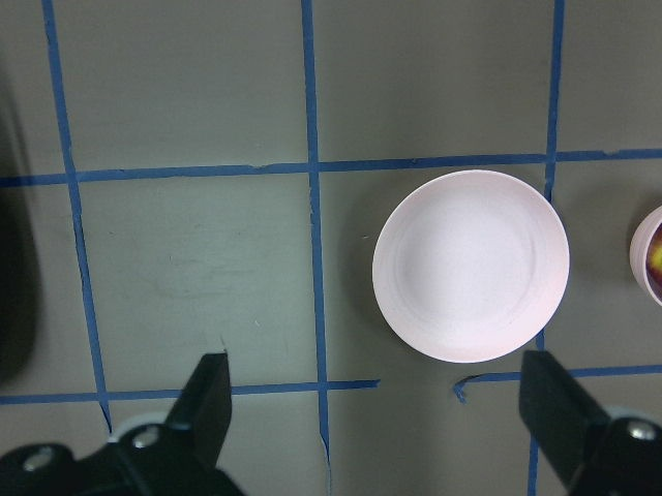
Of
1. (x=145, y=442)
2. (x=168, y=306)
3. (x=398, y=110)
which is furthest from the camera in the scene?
(x=168, y=306)

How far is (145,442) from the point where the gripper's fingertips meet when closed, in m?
0.080

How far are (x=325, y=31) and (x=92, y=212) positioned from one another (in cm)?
28.9

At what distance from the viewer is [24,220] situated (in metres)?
0.481

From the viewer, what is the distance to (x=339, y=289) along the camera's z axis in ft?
1.664

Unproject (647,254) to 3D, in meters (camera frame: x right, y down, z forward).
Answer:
(0.308, 0.009, 0.484)

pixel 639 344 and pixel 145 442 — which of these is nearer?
pixel 145 442

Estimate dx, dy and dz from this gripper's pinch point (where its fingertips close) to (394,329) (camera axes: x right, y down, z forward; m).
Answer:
(0.044, 0.045, 0.330)

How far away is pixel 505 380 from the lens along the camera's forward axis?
535 millimetres

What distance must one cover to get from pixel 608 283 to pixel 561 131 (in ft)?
0.564

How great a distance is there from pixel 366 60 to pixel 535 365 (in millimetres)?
390

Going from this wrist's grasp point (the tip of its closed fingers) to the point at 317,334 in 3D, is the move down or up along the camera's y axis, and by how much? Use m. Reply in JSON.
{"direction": "down", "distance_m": 0.056}

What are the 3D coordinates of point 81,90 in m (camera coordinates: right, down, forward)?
(-0.245, -0.148, 0.458)

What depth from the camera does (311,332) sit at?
51.6cm

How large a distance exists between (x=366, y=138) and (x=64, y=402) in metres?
0.429

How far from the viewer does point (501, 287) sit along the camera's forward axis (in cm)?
50.8

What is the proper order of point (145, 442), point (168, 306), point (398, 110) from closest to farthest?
point (145, 442) < point (398, 110) < point (168, 306)

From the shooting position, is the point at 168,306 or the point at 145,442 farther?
the point at 168,306

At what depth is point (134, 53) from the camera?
0.453 metres

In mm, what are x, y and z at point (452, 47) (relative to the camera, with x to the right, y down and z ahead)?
(108, -190, 461)

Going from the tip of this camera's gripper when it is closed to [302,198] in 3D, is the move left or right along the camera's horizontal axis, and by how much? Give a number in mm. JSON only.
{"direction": "left", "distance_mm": 49}

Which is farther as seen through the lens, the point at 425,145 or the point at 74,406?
the point at 74,406

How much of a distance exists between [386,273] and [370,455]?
21.8 cm

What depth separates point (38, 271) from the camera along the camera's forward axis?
0.492 metres

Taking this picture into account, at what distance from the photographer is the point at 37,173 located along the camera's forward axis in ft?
1.550

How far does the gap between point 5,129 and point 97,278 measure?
0.545 ft

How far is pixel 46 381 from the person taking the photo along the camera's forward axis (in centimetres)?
51.7
